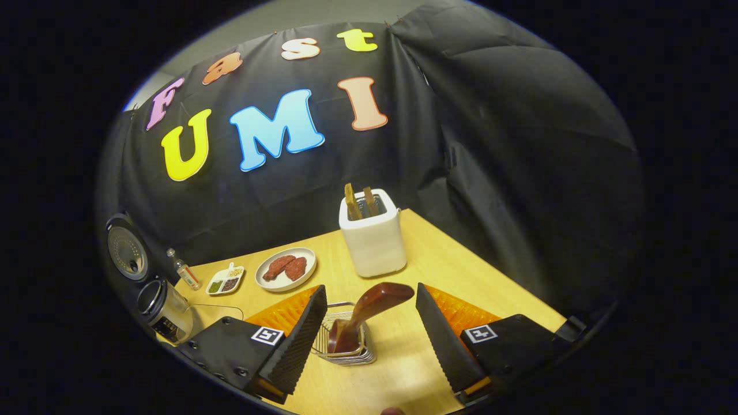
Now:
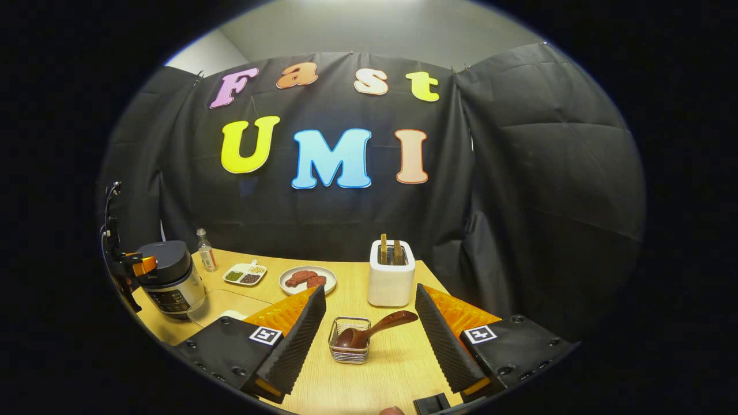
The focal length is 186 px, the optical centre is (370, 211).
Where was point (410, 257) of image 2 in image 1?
[388, 204]
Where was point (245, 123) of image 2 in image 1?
[180, 128]
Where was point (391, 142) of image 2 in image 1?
[335, 94]
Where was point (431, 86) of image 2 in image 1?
[366, 39]
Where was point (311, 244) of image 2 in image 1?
[282, 226]
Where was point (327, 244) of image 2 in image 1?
[300, 220]
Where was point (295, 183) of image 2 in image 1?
[244, 166]
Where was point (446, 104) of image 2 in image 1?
[387, 51]
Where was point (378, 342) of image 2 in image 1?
[383, 327]
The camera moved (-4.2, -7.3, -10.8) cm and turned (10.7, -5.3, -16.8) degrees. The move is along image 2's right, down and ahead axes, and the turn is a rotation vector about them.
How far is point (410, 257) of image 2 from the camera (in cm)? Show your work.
Same point in image 1: (388, 204)
Lens distortion: too large to triangulate
Estimated depth: about 47.9 cm
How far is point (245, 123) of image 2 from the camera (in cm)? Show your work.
Same point in image 1: (180, 128)
Lens distortion: too large to triangulate
Estimated depth: about 68.1 cm
